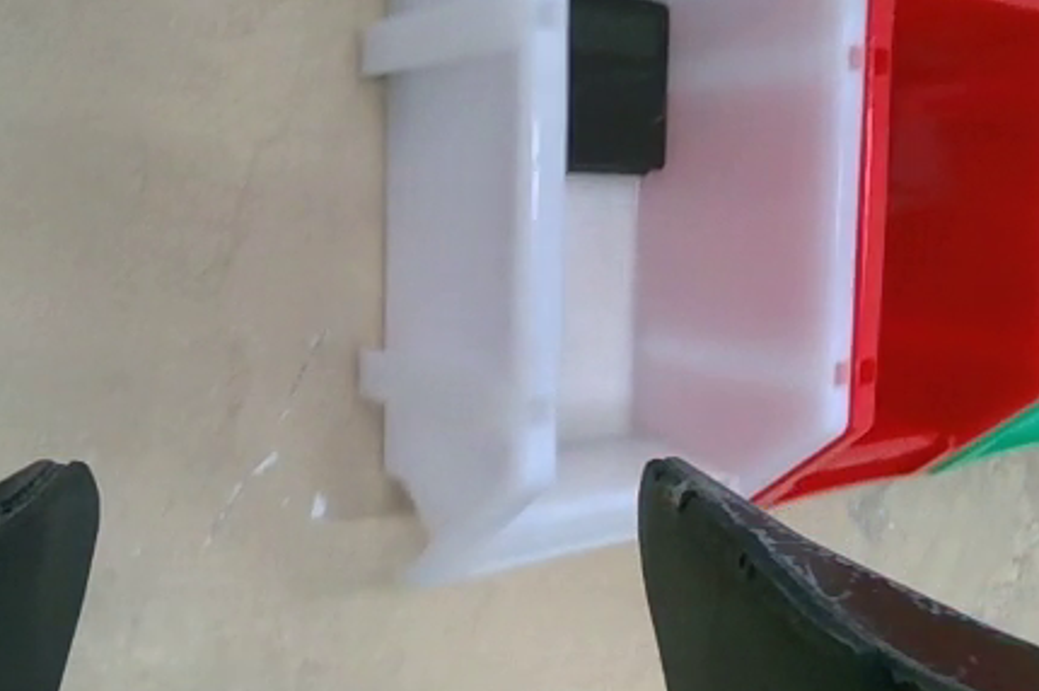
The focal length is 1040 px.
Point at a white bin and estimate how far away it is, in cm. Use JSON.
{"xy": [617, 308], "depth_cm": 35.4}
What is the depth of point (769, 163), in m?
0.307
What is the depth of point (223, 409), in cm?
27.8
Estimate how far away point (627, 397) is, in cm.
36.0
